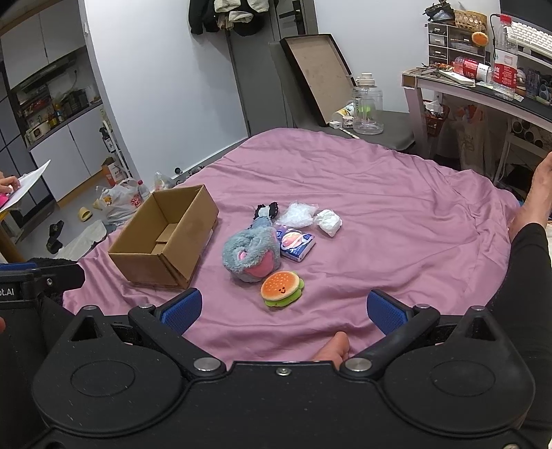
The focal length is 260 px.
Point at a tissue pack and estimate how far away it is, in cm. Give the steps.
Position in the image: (296, 244)
Opposite edges: (288, 258), (297, 229)
Apparent size = √((297 − 288)² + (258 − 229)²) = 30 px
Actual size ≈ 5.4 cm
Depth = focal length × actual size / apparent size = 260 × 5.4 / 30 = 46.8 cm
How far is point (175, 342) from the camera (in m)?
0.064
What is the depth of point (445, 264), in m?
0.369
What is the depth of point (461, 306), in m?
0.309
